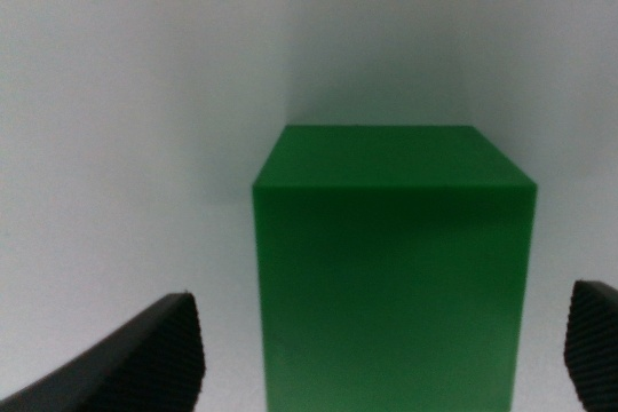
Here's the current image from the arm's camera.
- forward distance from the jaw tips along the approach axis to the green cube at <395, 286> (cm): 0.9
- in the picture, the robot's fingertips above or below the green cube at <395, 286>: below
